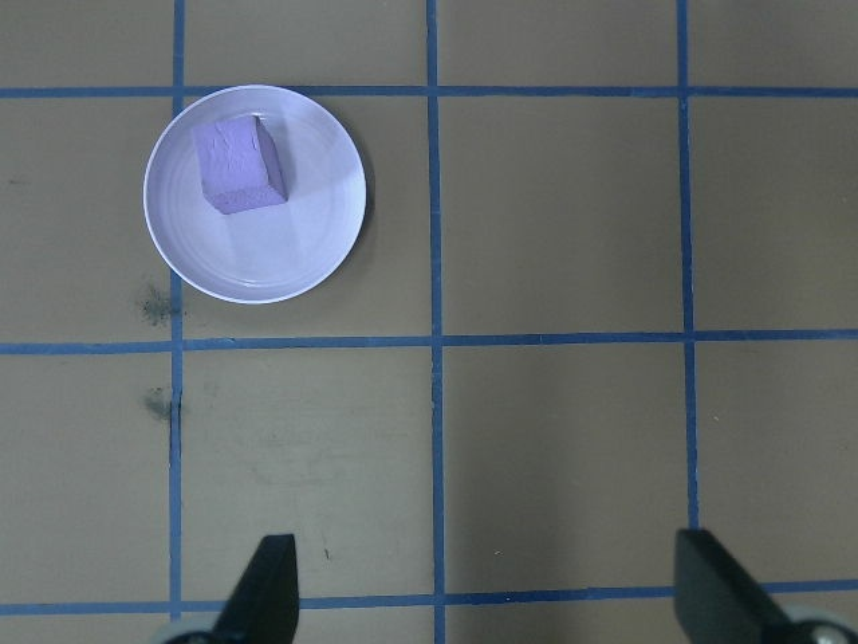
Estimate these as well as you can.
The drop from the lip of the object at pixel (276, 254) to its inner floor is 0.022 m.
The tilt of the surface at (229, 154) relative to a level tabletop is 2°.
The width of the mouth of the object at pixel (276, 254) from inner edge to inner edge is 0.184 m.
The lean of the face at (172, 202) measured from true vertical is 63°.
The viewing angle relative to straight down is 3°.
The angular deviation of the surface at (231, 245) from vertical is 88°.
